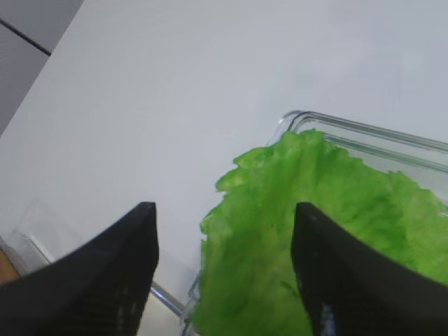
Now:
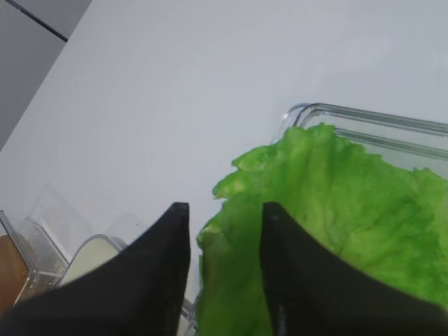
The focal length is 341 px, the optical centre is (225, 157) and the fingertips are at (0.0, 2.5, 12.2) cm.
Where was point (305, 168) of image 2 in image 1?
[297, 167]
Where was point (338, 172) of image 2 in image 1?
[324, 172]
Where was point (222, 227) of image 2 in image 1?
[223, 215]
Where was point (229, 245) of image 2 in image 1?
[229, 230]
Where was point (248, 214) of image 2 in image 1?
[246, 204]
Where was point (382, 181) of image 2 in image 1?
[361, 182]
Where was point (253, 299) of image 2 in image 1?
[246, 279]
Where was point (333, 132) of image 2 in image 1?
[322, 137]
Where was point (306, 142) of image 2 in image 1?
[299, 145]
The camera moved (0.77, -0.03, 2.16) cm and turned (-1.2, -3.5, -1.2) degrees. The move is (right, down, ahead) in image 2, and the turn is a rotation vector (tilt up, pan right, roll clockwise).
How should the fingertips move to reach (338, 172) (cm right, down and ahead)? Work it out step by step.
Match in image 1: (324, 172)
Lens distortion: small
Corrected for the turn = (324, 172) rotated by (1.2, 3.5, 1.2) degrees = (347, 167)
Parallax in x = 347 − 338 = 9 px, too small to triangulate
Estimated depth ≈ 15.9 cm
Right of the camera = (x − centre x) × depth ÷ focal length = (338 − 225) × 15.9 ÷ 341 = 5.3 cm
Down from the camera = (y − centre y) × depth ÷ focal length = (172 − 157) × 15.9 ÷ 341 = 0.7 cm
Offset = (right, down, depth) − fingertips = (5.3, 0.7, 15.9) − (0.0, 2.5, 12.2) = (5.3, -1.8, 3.7) cm
Would the fingertips close on that exact spot? no
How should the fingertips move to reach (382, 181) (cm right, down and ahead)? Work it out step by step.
Match in image 1: (361, 182)
Lens distortion: small
Corrected for the turn = (361, 182) rotated by (1.2, 3.5, 1.2) degrees = (385, 179)
Parallax in x = 385 − 382 = 3 px, too small to triangulate
Estimated depth ≈ 15.8 cm
Right of the camera = (x − centre x) × depth ÷ focal length = (382 − 225) × 15.8 ÷ 341 = 7.3 cm
Down from the camera = (y − centre y) × depth ÷ focal length = (181 − 157) × 15.8 ÷ 341 = 1.1 cm
Offset = (right, down, depth) − fingertips = (7.3, 1.1, 15.8) − (0.0, 2.5, 12.2) = (7.3, -1.4, 3.6) cm
Would the fingertips close on that exact spot? no
